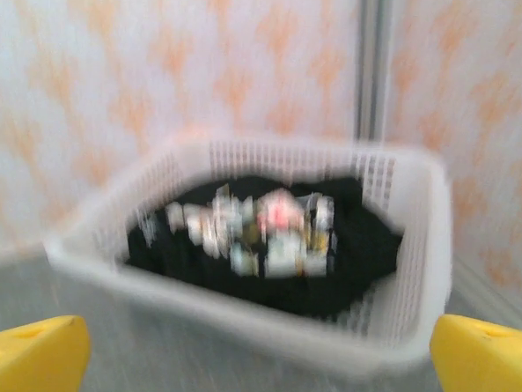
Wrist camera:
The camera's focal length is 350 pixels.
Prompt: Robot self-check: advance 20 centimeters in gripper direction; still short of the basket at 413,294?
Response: no

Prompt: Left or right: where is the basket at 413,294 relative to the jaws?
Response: right

